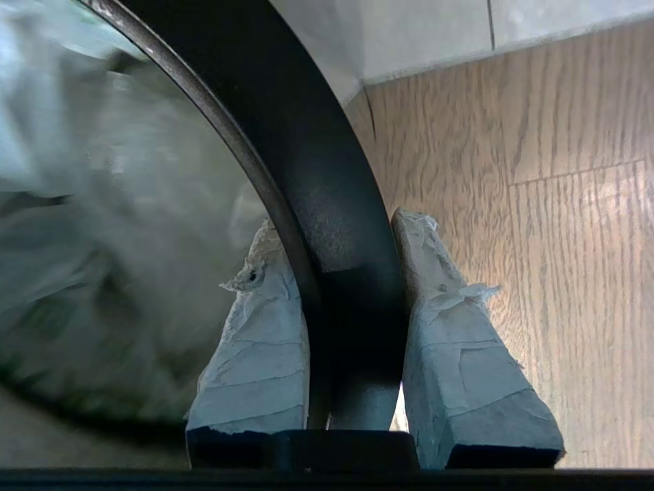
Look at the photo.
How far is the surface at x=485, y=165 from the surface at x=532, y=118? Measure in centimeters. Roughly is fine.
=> 7 centimeters
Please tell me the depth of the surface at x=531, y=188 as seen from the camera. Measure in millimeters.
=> 482 millimeters
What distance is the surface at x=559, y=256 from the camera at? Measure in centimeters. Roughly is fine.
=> 50 centimeters
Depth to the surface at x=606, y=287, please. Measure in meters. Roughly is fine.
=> 0.50 meters
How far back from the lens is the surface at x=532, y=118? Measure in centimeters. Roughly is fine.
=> 47 centimeters
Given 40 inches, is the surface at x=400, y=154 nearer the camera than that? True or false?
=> True
